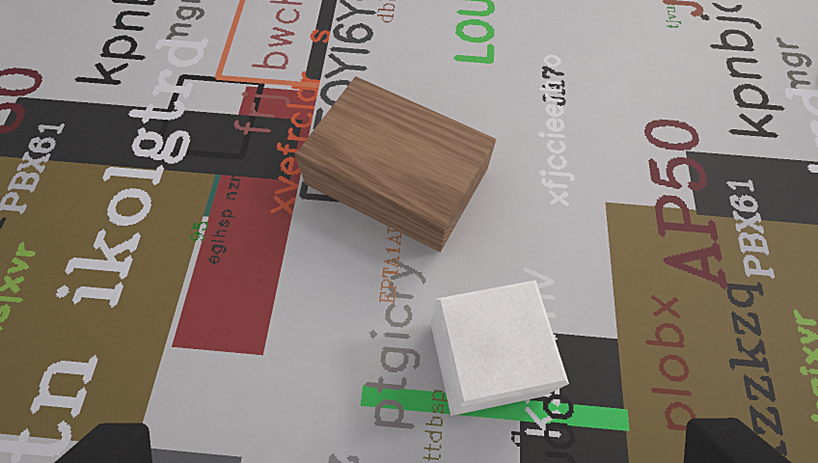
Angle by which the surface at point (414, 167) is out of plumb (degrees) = 90
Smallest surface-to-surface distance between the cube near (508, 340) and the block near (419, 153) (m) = 0.02
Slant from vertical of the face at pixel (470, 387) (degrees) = 90
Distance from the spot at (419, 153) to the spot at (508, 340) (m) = 0.07
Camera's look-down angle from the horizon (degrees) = 65
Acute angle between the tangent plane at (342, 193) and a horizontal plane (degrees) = 90
